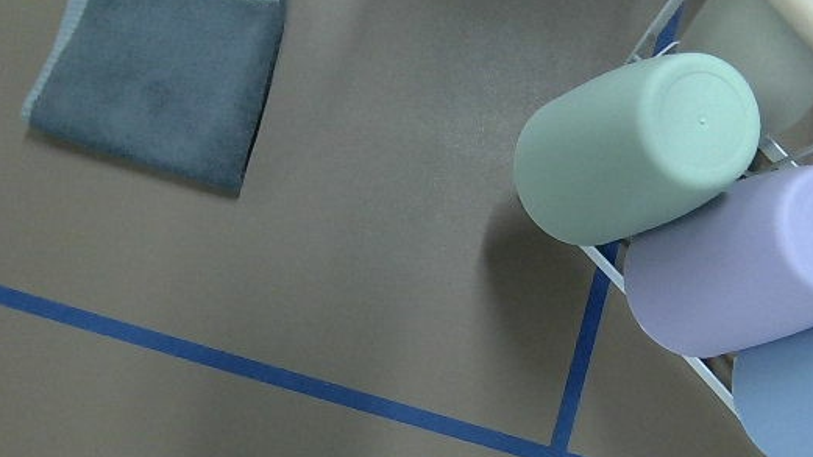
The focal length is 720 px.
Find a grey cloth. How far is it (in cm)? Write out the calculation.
Position in the image: (156, 72)
Endpoints: (63, 22), (269, 85)
Span in pixels = sqrt((269 - 63)**2 + (85 - 22)**2) = 215 px
Actual span ~ 12.3 cm
Distance from the camera = focal length * actual span / span in pixels = 720 * 12.3 / 215 = 41.2 cm
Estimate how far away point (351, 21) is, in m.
0.44
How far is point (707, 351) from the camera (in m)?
0.35
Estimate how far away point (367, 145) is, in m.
0.43
